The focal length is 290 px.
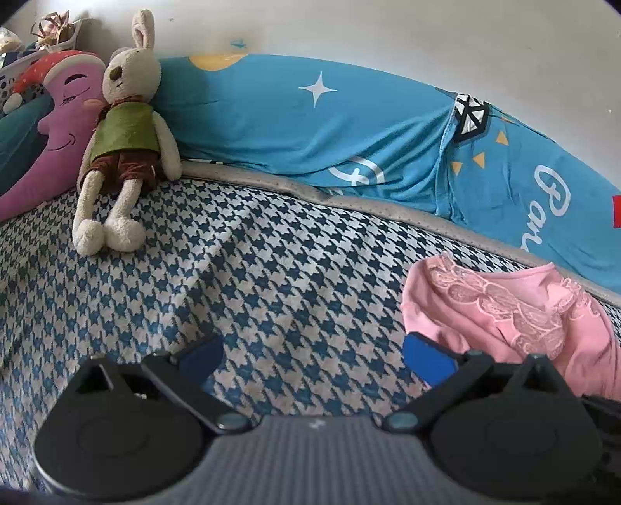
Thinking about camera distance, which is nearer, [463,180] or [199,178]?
[463,180]

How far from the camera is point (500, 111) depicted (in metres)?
0.31

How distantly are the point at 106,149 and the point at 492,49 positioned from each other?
0.57 m

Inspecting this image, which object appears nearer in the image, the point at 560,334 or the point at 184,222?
the point at 560,334

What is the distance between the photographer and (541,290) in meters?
0.29

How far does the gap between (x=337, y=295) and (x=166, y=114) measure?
1.301 feet

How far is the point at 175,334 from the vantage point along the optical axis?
0.22 m

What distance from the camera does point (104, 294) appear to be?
24.2cm

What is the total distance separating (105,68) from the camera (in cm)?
34.3

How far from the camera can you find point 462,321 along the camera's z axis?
0.826 feet

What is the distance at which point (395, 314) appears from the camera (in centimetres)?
26.3

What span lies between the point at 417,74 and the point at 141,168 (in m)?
0.41

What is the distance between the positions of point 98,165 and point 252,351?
1.015ft

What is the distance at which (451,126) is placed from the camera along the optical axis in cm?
31.1

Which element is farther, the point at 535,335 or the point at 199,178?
the point at 199,178

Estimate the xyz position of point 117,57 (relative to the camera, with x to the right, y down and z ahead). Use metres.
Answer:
(-0.301, -0.320, 0.279)

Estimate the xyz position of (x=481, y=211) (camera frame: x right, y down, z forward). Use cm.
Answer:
(23.0, -7.6, 35.0)

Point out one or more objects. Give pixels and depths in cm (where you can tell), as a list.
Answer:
- blue-and-white houndstooth cover (233, 280): 27.3 cm
- plush rabbit (125, 147): 29.8 cm
- lace collar (503, 319)
- purple moon pillow (49, 127)
